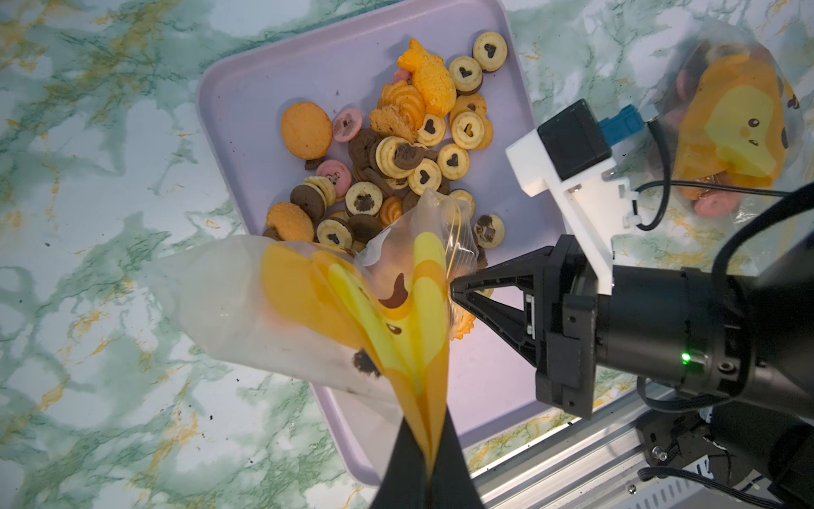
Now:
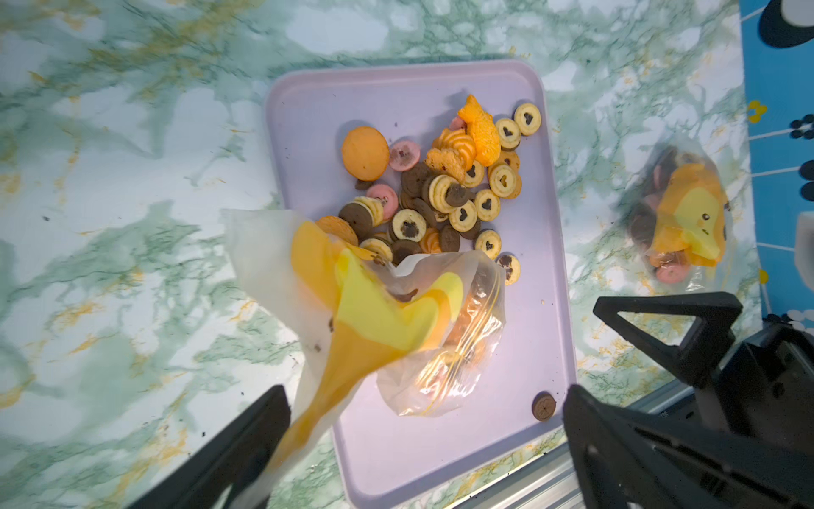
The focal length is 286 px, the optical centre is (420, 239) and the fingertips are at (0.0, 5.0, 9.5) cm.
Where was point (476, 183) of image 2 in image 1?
[438, 139]
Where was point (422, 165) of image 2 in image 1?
[368, 130]
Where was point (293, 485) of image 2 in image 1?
[299, 460]
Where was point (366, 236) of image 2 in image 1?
[321, 217]
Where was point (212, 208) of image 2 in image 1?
[177, 213]
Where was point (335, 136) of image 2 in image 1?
[276, 119]
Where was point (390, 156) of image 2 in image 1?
[333, 128]
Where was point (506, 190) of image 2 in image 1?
[473, 140]
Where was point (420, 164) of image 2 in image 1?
[366, 130]
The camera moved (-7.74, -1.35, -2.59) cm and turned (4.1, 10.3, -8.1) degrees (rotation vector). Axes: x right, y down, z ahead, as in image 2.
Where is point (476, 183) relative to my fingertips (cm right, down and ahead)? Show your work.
Same point in image 1: (438, 139)
Lens distortion: small
Without the rotation = (438, 139) rotated by (-4.1, -10.3, 8.1) degrees = (399, 161)
Parallax in x = 399 - 476 = -77 px
Pixels from centre = 399 - 420 = -21 px
Depth = (focal length · move right - pixels from centre · move ahead) / parallax = (286 · (-7.74) - (-21) · (-2.59)) / (-77) = (-2213.64 - 54.39) / (-77) = -2268.03 / (-77) = 29.5 cm
Right of the camera ≈ 5.8 cm
Down from the camera ≈ -5.4 cm
Offset = (right, down, depth) - fingertips = (5.8, -5.4, 29.5) - (0.0, 5.0, 9.5) = (5.8, -10.4, 20.0) cm
Is that point where the fingertips would close? no
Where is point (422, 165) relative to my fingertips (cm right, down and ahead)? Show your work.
Same point in image 1: (368, 130)
Lens distortion: small
Without the rotation = (368, 130) rotated by (-4.1, -10.3, 8.1) degrees = (330, 139)
Parallax in x = 330 - 422 = -92 px
Pixels from centre = 330 - 420 = -90 px
Depth = (focal length · move right - pixels from centre · move ahead) / parallax = (286 · (-7.74) - (-90) · (-2.59)) / (-92) = (-2213.64 - 233.1) / (-92) = -2446.74 / (-92) = 26.6 cm
Right of the camera ≈ 0.3 cm
Down from the camera ≈ -6.4 cm
Offset = (right, down, depth) - fingertips = (0.3, -6.4, 26.6) - (0.0, 5.0, 9.5) = (0.3, -11.4, 17.1) cm
Is that point where the fingertips would close? no
